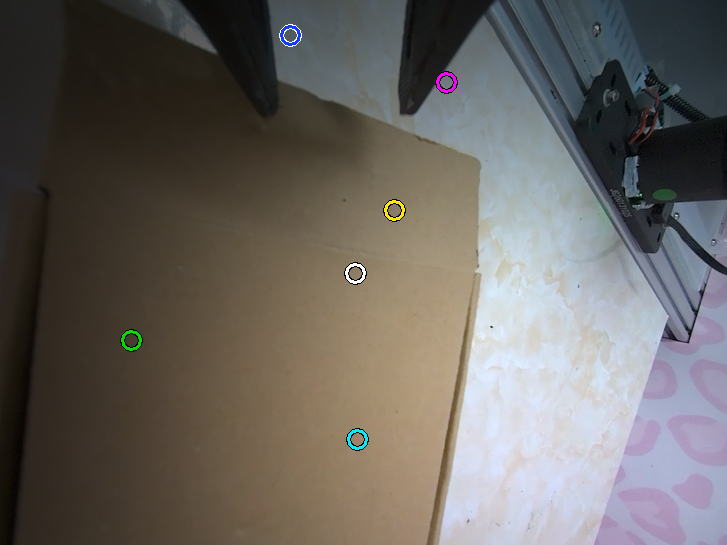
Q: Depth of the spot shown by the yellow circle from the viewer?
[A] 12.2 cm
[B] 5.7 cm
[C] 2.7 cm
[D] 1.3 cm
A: A
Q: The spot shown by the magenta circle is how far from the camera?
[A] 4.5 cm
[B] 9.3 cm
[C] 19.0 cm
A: C
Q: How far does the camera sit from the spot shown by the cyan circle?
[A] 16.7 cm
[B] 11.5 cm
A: B
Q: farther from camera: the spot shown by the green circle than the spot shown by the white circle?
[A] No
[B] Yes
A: A
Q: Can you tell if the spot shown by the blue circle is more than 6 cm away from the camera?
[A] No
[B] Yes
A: B
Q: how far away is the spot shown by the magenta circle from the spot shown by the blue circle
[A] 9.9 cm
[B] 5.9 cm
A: A
